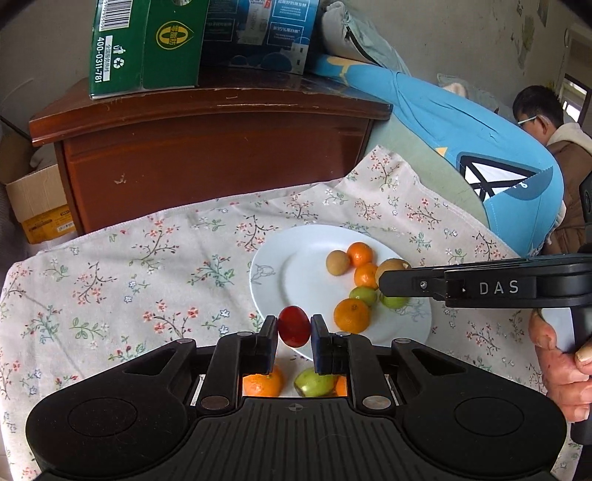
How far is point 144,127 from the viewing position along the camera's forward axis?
0.236 meters

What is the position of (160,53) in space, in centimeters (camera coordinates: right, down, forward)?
(-12.9, -19.1, 18.5)

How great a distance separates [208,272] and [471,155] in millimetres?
365

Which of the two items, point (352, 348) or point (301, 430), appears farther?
point (352, 348)

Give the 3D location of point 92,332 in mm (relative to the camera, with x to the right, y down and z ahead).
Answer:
(-193, 73, 201)

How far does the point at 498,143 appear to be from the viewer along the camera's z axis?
262mm

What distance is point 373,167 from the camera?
408mm

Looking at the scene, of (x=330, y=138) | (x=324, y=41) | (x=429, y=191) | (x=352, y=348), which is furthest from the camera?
(x=324, y=41)

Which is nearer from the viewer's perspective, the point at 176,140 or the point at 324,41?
the point at 176,140

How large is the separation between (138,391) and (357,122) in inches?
17.24

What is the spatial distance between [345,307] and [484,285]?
0.150m

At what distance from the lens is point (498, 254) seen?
29.7 cm

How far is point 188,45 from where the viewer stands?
0.193 m

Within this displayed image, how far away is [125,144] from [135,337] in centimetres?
19.8

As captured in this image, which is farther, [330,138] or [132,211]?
[330,138]

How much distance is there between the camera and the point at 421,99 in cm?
33.7

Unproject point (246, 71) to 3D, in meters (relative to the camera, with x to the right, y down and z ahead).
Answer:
(-0.085, -0.311, 0.388)

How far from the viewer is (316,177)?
43.4 centimetres

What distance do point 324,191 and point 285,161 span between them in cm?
8.5

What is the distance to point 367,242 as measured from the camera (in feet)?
1.176

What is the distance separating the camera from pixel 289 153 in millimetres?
371

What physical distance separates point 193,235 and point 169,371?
0.260m

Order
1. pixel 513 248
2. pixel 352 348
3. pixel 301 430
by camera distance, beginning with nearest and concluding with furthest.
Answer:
pixel 301 430
pixel 352 348
pixel 513 248
